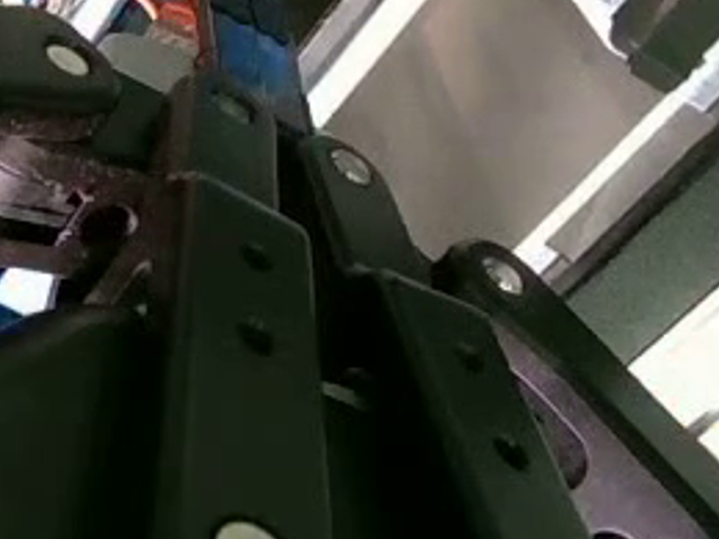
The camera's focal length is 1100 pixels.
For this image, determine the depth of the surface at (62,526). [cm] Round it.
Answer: 7 cm
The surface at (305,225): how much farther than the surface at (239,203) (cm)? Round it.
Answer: 2 cm
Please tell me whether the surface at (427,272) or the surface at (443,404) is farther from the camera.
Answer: The surface at (427,272)
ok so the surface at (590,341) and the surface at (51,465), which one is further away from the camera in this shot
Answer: The surface at (590,341)
